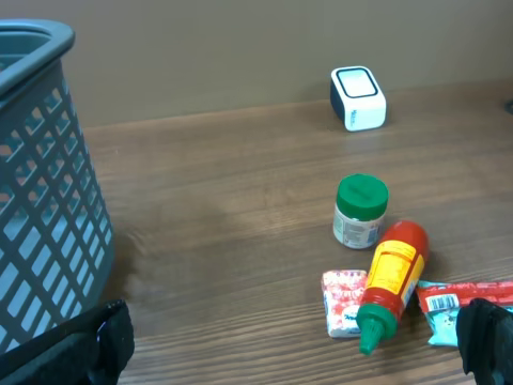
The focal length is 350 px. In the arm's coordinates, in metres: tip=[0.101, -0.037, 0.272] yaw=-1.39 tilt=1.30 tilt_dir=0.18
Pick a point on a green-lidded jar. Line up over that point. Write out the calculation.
Green-lidded jar: pixel (361, 190)
Going straight down, the gripper lands: below the picture
Offset right in the picture ≈ 0.079 m
Offset up in the picture ≈ 0.288 m
Picture right, in the arm's axes = (cos(yaw), sin(yaw)) = (cos(-1.39), sin(-1.39)) = (0.180, -0.984)
Picture up, in the arm's axes = (-sin(yaw), cos(yaw)) = (0.984, 0.180)
Move = offset right × picture right + offset up × picture up = 0.079 × (0.180, -0.984) + 0.288 × (0.984, 0.180) = (0.298, -0.026) m
Target = tip + move = (0.101, -0.037) + (0.298, -0.026) = (0.399, -0.063) m
Distance to move = √(0.298² + (-0.026)²) = 0.299 m
Lined up before the move (within 0.02 m)? 0.299 ≥ 0.02, so no
